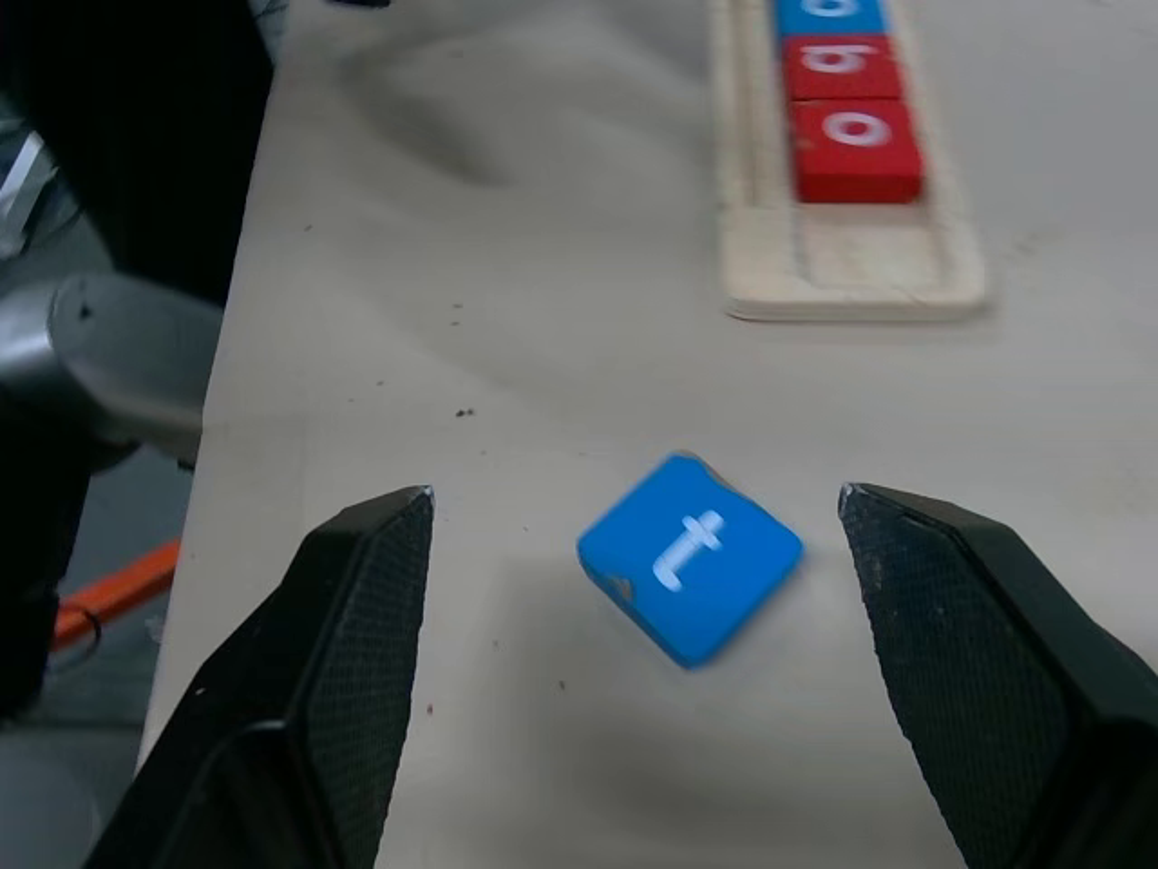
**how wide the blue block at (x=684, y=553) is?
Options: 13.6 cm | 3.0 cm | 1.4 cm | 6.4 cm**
3.0 cm

